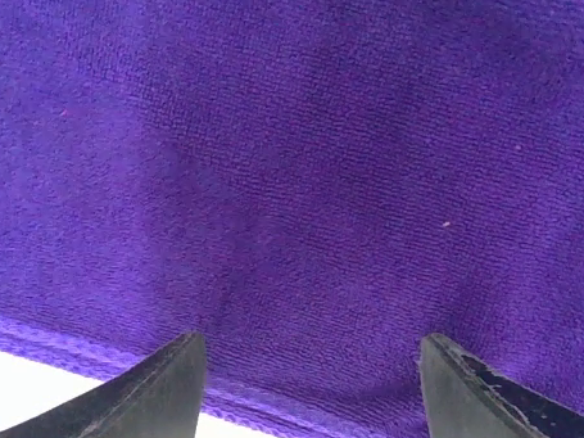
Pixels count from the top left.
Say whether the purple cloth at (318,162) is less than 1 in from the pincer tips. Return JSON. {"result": false}
